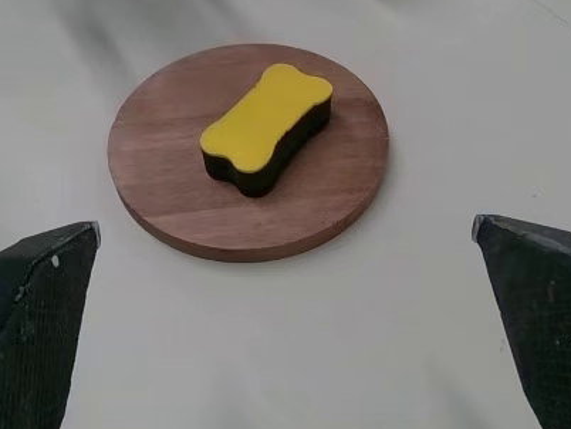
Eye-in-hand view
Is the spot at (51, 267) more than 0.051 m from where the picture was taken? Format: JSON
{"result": true}
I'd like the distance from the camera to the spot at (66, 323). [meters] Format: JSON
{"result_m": 0.083}
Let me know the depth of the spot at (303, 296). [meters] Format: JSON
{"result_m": 0.244}
